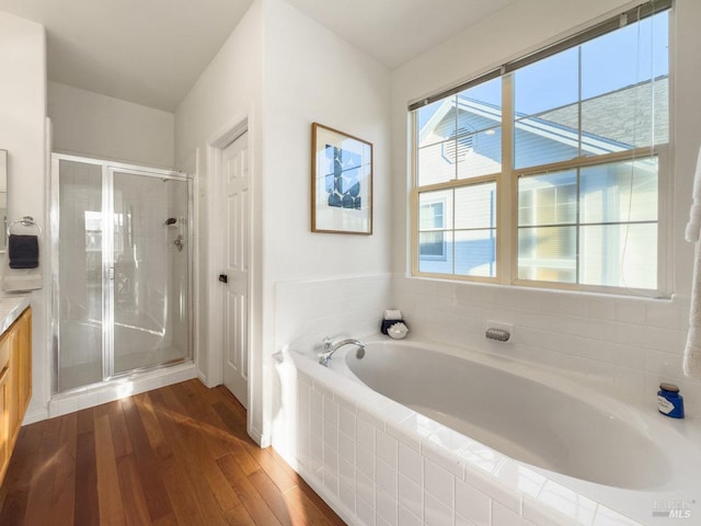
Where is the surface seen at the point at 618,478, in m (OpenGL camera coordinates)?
(1.04, -0.84, -1.16)

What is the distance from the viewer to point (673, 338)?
50.9 inches

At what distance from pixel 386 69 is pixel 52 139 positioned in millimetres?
2735

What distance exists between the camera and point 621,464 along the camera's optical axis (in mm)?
1171

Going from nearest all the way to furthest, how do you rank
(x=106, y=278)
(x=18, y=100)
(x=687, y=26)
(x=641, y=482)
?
(x=641, y=482) < (x=687, y=26) < (x=18, y=100) < (x=106, y=278)

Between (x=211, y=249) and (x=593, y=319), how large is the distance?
8.27 ft

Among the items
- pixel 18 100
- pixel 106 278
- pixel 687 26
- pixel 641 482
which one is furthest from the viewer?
pixel 106 278

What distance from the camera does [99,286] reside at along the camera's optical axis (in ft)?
8.18

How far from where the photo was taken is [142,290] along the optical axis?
2766mm

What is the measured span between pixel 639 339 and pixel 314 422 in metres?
1.55

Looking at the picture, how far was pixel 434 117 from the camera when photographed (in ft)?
7.38

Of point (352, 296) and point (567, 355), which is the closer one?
point (567, 355)

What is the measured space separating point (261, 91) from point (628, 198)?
199 cm

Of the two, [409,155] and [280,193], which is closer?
[280,193]

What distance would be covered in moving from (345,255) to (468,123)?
4.07ft

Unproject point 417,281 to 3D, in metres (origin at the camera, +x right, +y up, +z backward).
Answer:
(0.51, -0.14, -2.26)

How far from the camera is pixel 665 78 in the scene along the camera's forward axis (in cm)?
136

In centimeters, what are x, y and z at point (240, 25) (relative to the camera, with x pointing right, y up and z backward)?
(-70, 151, -191)

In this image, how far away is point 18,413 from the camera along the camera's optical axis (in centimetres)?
145

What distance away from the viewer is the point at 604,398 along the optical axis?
1.36 meters

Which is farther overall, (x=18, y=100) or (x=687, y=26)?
(x=18, y=100)

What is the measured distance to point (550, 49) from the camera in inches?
64.3

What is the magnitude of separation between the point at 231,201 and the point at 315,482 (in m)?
1.90
